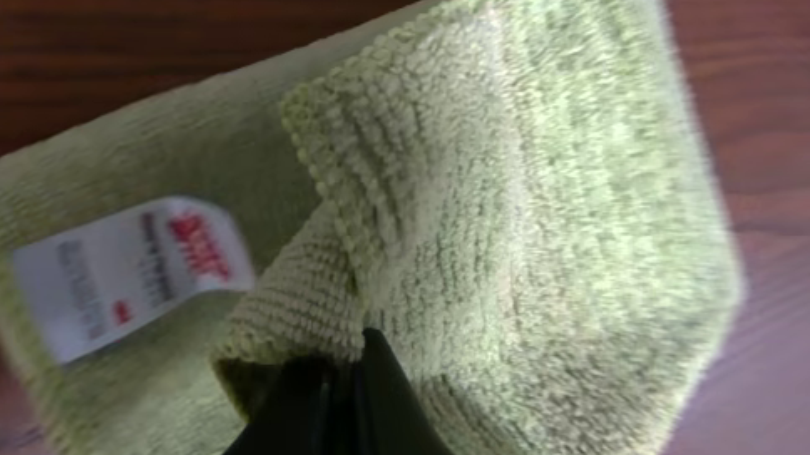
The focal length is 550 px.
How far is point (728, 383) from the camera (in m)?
0.207
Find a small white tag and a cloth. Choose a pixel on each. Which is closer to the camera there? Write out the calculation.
Small white tag: pixel (117, 270), depth ≈ 8.6 cm
Cloth: pixel (452, 163), depth ≈ 11.2 cm
Comparison: 8.6 < 11.2
Closer: small white tag
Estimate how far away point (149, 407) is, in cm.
9.0
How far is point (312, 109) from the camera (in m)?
0.095
